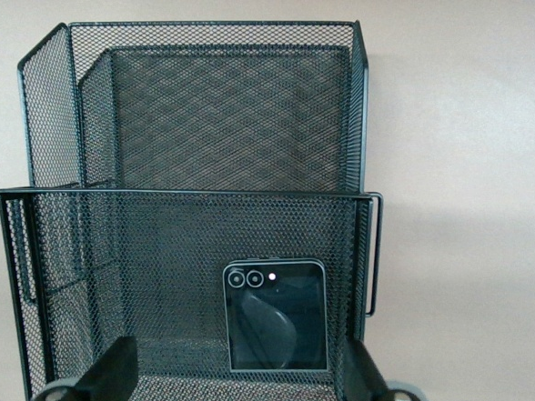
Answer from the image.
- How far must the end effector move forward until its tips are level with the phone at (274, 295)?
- 3.2 in
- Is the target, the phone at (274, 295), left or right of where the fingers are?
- right
